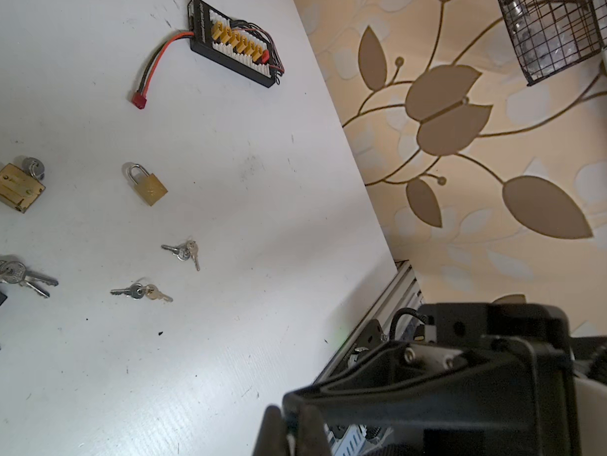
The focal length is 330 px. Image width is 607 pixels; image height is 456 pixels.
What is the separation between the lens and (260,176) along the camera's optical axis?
0.481 m

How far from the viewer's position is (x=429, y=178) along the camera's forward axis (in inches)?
27.25

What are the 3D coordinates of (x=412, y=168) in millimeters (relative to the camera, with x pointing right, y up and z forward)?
(227, 115, 705)

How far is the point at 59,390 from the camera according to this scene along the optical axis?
0.850 ft

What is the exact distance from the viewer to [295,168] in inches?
21.44

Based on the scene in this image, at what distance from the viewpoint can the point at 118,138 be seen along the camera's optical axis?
0.343 metres

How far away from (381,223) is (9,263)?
67.2cm

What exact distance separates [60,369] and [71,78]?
25.4 cm

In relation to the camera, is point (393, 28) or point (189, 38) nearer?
point (189, 38)

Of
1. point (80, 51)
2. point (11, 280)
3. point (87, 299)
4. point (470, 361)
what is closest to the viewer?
point (470, 361)

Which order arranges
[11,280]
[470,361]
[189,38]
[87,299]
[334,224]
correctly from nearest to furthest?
1. [470,361]
2. [11,280]
3. [87,299]
4. [189,38]
5. [334,224]

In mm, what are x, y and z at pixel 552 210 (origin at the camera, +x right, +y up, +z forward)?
(433, 27, 592)

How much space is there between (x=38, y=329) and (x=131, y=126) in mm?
206

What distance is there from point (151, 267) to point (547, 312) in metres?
0.325

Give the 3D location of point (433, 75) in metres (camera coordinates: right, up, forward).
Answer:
(0.240, 0.263, 0.633)

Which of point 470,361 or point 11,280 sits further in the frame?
point 11,280

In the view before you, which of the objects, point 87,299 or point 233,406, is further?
point 233,406

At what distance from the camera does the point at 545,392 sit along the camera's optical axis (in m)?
0.113

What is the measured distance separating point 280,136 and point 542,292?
1.842ft

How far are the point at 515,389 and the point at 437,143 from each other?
62.1cm

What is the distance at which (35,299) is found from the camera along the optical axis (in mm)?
262

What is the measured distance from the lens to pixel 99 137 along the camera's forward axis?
33.0 cm

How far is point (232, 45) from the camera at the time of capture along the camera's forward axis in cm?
47.9
